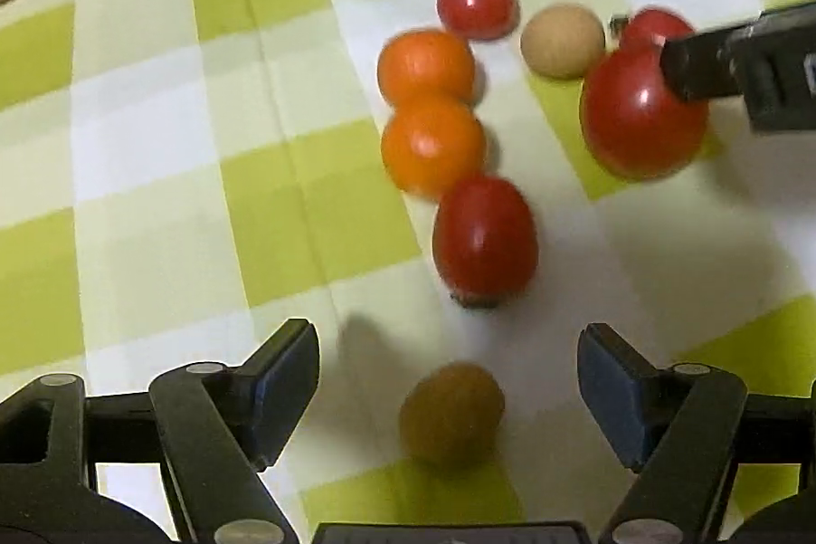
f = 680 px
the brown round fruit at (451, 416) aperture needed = 1.1 inches
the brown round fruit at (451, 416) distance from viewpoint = 6.5 inches
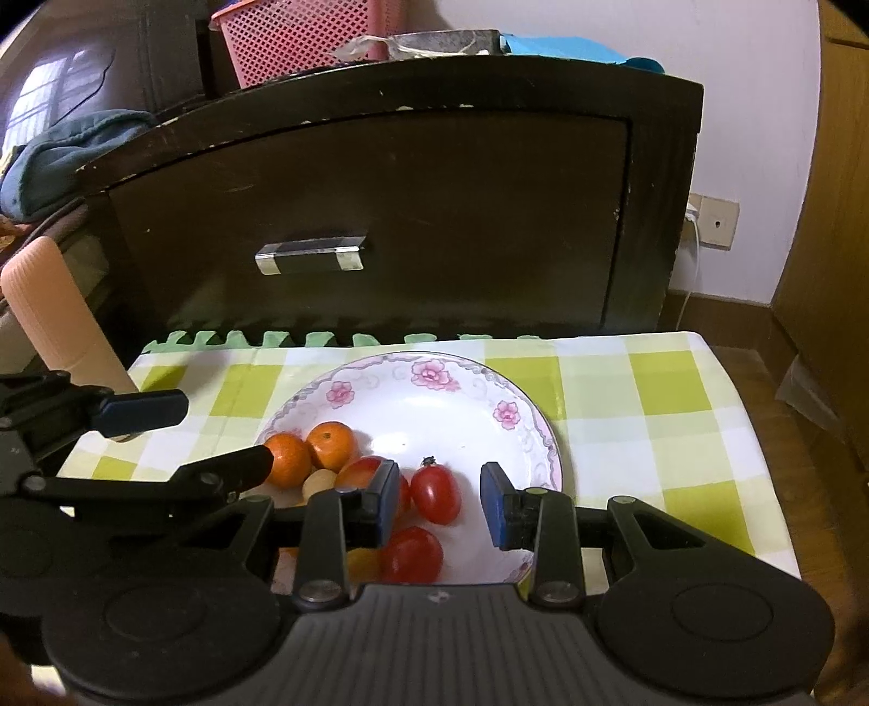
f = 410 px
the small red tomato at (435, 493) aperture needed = 1.2 inches
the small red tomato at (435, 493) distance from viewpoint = 8.2 inches
